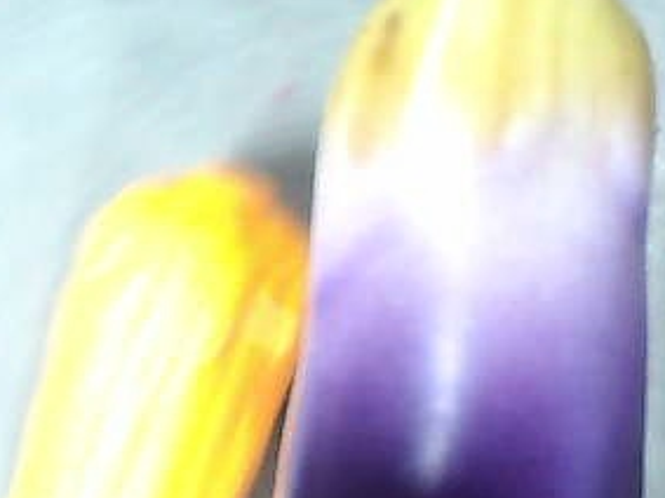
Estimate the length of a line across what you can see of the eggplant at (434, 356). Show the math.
True size: about 3.2 cm
Endpoints: (300, 354), (646, 361)
Size in pixels = sqrt((646 - 300)^2 + (361 - 354)^2) = 346 px
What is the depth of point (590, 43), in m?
0.096
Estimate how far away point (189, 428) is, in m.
0.193
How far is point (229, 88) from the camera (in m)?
0.225
